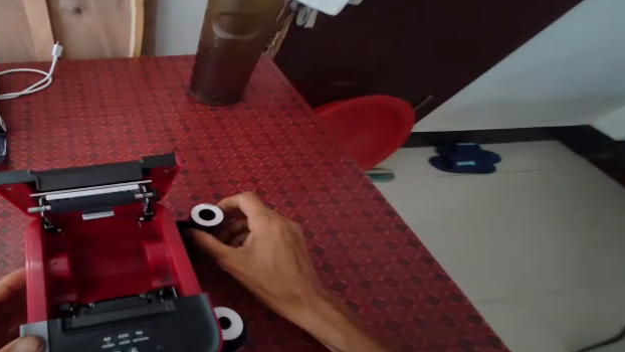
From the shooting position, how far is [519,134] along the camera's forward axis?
7.612 feet

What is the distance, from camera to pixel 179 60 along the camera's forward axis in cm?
55.2

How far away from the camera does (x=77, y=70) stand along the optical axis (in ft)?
1.47

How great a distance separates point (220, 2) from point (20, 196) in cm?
36.5

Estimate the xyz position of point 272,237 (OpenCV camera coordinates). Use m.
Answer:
(-0.029, 0.066, 0.281)

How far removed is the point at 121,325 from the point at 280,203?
271 millimetres

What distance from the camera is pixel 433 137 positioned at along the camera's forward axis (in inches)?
79.55

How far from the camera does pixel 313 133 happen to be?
0.54 meters

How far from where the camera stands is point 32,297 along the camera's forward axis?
15.8cm

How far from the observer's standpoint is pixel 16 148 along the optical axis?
1.004 ft

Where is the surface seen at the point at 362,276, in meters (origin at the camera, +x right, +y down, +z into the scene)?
(0.047, 0.139, 0.396)

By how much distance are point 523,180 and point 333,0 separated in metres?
1.71

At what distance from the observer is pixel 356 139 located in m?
1.34

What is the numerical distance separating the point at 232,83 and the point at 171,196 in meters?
0.24

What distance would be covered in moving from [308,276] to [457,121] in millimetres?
1553

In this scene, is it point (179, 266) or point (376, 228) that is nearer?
point (179, 266)

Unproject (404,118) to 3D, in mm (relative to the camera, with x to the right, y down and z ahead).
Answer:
(267, -249, 1362)

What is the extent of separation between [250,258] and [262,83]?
43.5 cm

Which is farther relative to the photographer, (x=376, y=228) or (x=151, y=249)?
(x=376, y=228)

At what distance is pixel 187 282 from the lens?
220 mm
